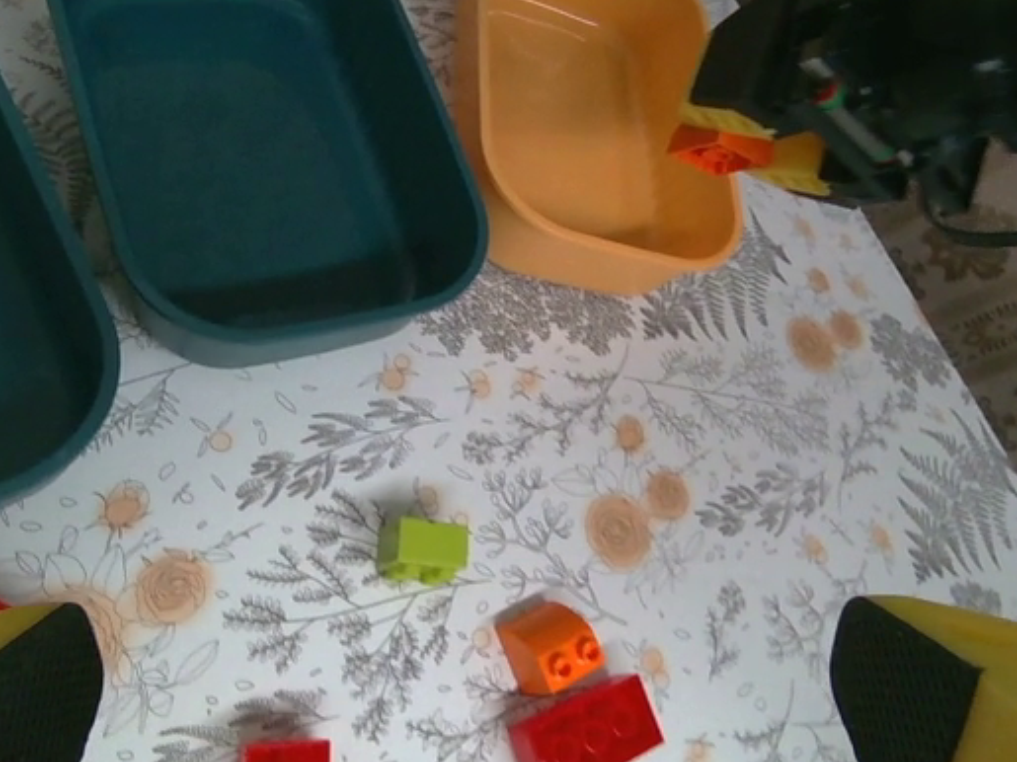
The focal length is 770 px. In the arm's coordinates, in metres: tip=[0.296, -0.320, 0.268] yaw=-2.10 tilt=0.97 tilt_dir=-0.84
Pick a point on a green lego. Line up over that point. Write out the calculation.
Green lego: pixel (423, 547)
Going straight down, the gripper lands at: (203, 698)
Offset right in the image ≈ 0.078 m
Offset up in the image ≈ 0.058 m
Image right, in the arm's axes = (cos(yaw), sin(yaw)) = (cos(-2.10), sin(-2.10)) = (-0.505, -0.863)
Image up, in the arm's axes = (-sin(yaw), cos(yaw)) = (0.863, -0.505)
Move = offset right × image right + offset up × image up = 0.078 × (-0.505, -0.863) + 0.058 × (0.863, -0.505) = (0.011, -0.097) m
New position = tip + move = (0.296, -0.320) + (0.011, -0.097) = (0.307, -0.417) m
Length of the move = √(0.011² + (-0.097)²) = 0.098 m
Lined up before moving (within 0.02 m)? 0.098 ≥ 0.02, so no
